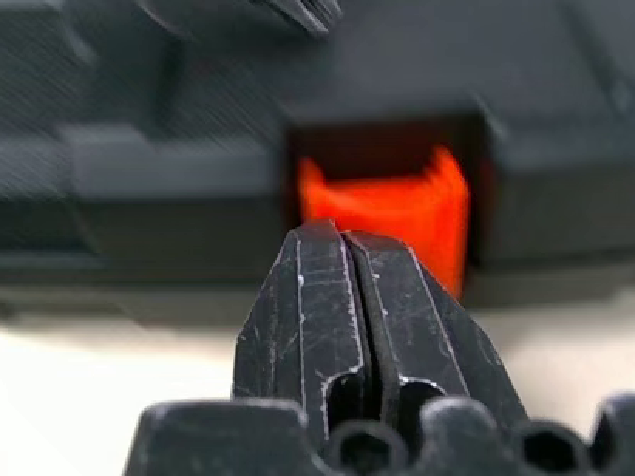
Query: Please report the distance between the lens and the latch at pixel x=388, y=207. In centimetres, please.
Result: around 10.6 cm
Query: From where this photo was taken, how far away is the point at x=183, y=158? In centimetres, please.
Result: around 11.4 cm
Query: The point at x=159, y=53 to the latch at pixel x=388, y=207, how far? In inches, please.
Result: around 2.4 in
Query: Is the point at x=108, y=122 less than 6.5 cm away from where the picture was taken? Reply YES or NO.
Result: NO
